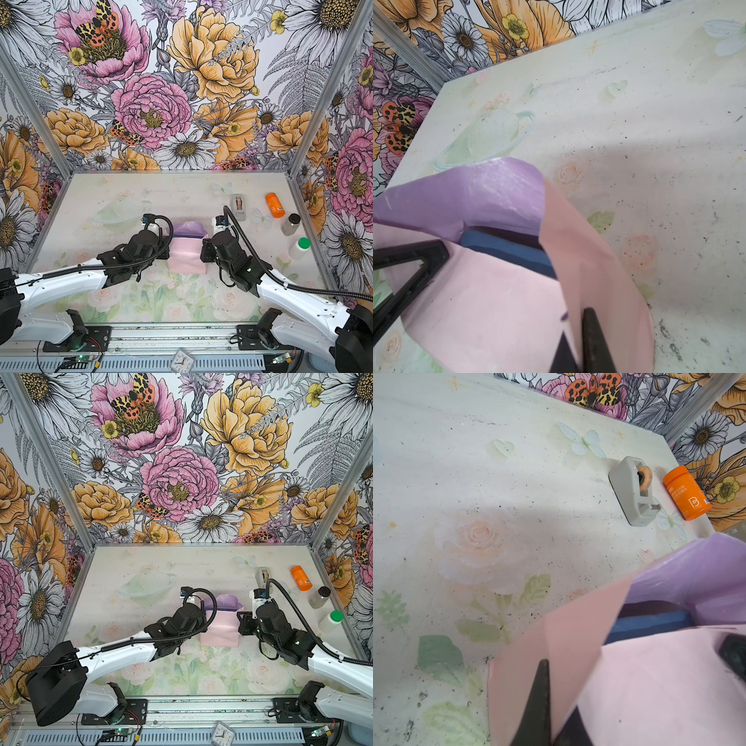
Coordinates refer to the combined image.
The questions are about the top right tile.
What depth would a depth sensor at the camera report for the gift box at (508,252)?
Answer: 136 millimetres
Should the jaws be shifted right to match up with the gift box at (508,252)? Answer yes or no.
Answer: no
